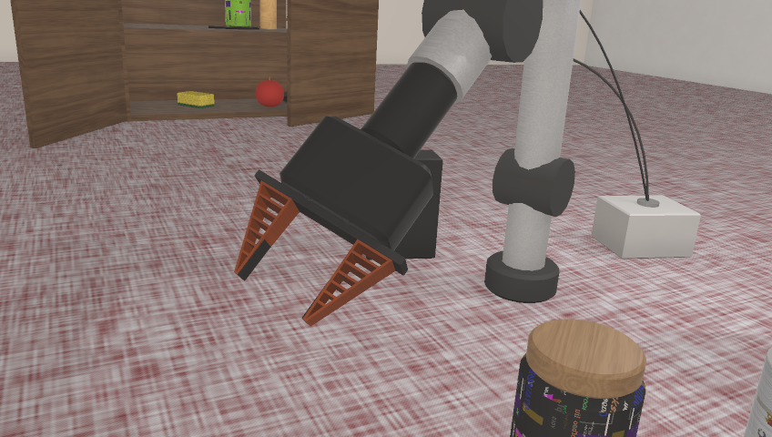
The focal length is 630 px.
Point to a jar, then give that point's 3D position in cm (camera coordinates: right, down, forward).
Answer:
[579,382], at (10.1, 8.6, 33.1)

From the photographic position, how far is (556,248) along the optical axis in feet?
2.98

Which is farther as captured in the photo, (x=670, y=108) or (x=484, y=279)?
(x=670, y=108)

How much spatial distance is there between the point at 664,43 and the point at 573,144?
2.29 meters

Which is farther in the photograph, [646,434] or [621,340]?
[646,434]

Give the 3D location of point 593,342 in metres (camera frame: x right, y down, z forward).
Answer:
(0.118, 0.071, 0.360)

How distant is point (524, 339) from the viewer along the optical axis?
2.143ft

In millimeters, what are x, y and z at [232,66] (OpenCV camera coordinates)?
(-462, -457, 1905)

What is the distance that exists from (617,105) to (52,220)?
2023 millimetres

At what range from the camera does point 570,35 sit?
65.2cm

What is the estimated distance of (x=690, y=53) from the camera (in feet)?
11.00

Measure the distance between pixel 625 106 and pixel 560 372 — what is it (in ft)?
2.11

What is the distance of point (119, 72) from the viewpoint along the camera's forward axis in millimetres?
1553

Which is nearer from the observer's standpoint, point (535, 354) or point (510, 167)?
point (535, 354)

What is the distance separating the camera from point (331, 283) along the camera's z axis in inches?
16.48

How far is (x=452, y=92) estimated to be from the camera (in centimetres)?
46.3

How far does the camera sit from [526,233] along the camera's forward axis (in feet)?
2.37

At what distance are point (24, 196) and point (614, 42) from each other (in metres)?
3.56
